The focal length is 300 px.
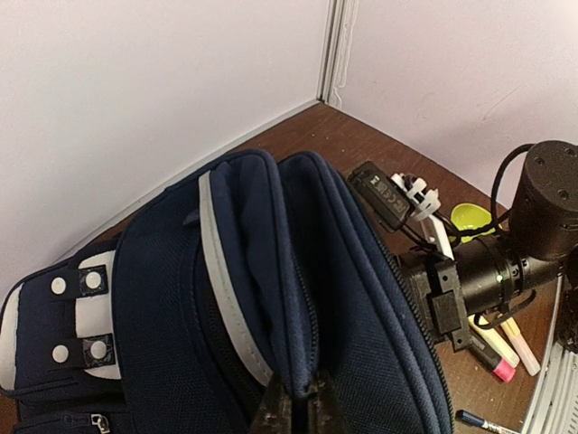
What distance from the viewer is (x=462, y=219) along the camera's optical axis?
1.649 feet

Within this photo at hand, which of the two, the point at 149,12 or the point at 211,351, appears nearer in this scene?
the point at 211,351

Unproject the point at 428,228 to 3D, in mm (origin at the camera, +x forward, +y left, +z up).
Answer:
(205, -95, -1)

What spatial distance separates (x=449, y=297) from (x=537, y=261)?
0.08 m

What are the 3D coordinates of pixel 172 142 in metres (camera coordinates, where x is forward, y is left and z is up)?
(0.508, 0.227, 0.153)

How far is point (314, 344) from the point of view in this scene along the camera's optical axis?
8.7 cm

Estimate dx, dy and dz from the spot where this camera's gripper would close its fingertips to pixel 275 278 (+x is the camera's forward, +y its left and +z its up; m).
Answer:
(0.001, 0.008, 0.036)

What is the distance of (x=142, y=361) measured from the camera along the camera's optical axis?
0.12m

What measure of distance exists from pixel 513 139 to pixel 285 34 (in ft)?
1.78

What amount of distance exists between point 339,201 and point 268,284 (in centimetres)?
3.9

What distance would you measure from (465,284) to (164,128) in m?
0.50

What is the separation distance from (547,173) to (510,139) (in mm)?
539

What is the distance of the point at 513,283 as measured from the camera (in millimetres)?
180

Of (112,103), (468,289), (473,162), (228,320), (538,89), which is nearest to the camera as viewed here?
(228,320)

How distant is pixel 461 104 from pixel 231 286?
675 millimetres

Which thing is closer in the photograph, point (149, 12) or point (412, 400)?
point (412, 400)

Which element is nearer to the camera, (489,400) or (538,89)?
(489,400)

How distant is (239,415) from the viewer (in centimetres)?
10.1

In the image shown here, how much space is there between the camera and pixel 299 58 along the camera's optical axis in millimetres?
643

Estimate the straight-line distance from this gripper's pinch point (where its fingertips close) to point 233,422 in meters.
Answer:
0.04

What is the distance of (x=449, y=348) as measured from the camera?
372mm

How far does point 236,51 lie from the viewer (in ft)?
1.63

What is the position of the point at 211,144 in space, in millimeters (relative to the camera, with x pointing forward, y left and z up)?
(592, 174, 168)

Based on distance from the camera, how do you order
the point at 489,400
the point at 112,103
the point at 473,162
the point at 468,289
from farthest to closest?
the point at 473,162 > the point at 112,103 > the point at 489,400 > the point at 468,289

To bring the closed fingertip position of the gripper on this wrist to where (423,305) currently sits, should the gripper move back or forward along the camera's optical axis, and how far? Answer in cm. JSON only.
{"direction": "forward", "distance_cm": 8.4}

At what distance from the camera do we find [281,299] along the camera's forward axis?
9.0 centimetres

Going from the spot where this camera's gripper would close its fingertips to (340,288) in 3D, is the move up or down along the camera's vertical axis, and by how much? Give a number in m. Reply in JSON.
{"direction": "up", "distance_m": 0.033}
